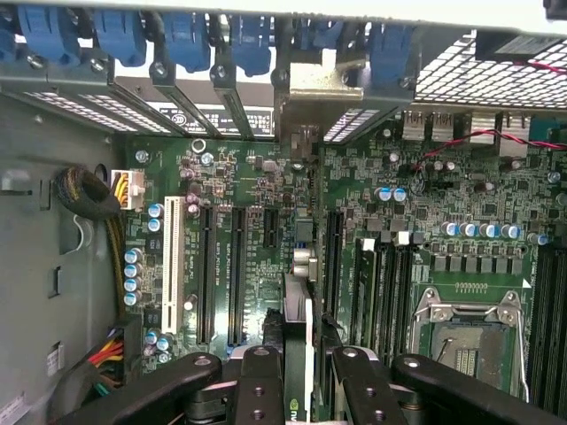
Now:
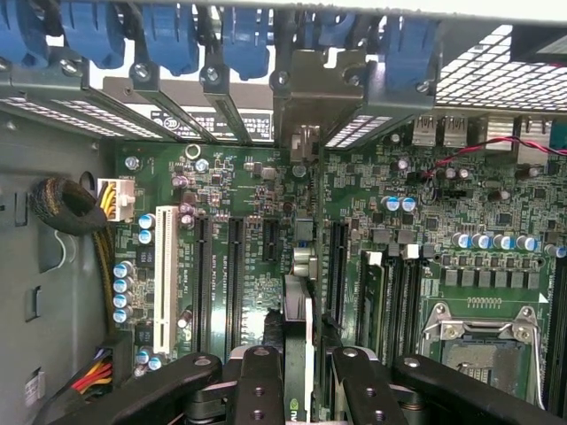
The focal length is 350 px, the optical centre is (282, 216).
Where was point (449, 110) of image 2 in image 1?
[436, 106]
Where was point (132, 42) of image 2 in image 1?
[152, 43]
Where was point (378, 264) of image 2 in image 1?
[371, 249]
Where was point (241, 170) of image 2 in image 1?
[243, 163]
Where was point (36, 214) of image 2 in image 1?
[59, 200]
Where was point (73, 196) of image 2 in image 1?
[89, 185]
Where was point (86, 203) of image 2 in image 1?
[101, 192]
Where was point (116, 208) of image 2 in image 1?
[128, 197]
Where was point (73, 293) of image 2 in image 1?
[88, 276]
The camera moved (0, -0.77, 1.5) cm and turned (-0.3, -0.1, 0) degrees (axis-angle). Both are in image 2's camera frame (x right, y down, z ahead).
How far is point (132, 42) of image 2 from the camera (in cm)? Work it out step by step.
Match in image 1: (152, 43)
Lens distortion: small
Corrected for the turn = (152, 43) rotated by (0.3, 0.1, 0) degrees = (152, 41)
Parallax in x = 152 - 132 = 20 px
Pixels from centre = 152 - 282 = -130 px
Depth = (focal length * move right - pixels from centre * move ahead) / parallax = (350 * 0 - (-130) * 1.5) / 20 = (0 - (-195)) / 20 = 195 / 20 = 9.8 cm
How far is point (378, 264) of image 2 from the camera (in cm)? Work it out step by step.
Match in image 1: (371, 249)
Lens distortion: small
Corrected for the turn = (371, 249) rotated by (0.3, 0.1, 0) degrees = (372, 247)
Parallax in y = 247 - 264 = -17 px
Pixels from centre = 247 - 216 = 31 px
Depth = (focal length * move down - pixels from centre * move ahead) / parallax = (350 * (-0.77) - 31 * 1.5) / (-17) = (-269.5 - 46.5) / (-17) = -316 / (-17) = 18.6 cm
